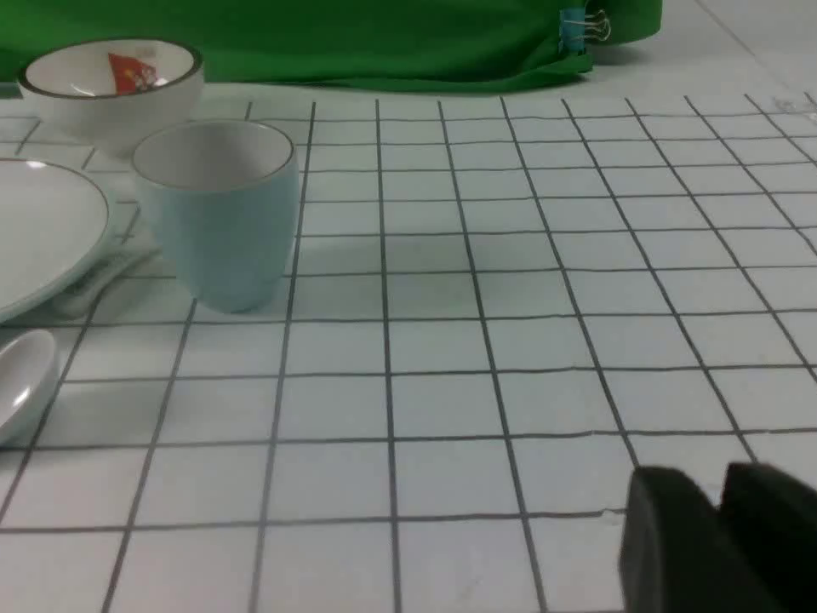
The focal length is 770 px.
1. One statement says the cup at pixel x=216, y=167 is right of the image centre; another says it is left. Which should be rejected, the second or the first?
The first.
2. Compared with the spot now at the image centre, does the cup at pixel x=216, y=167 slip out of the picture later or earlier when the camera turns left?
Later.
